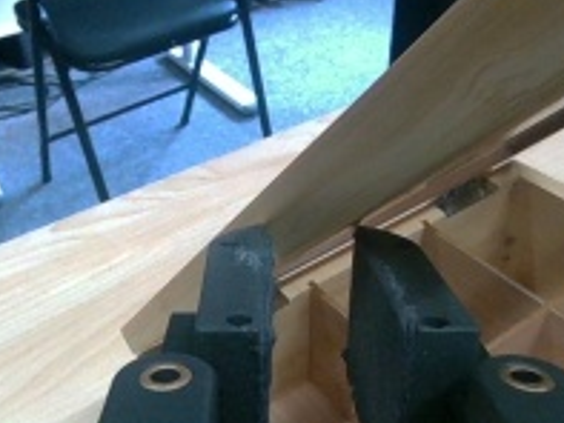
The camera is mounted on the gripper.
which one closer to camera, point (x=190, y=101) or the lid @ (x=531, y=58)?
lid @ (x=531, y=58)

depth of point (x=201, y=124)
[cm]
173

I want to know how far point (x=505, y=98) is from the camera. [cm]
8

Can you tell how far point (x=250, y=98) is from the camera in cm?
178

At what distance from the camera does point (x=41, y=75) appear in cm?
123

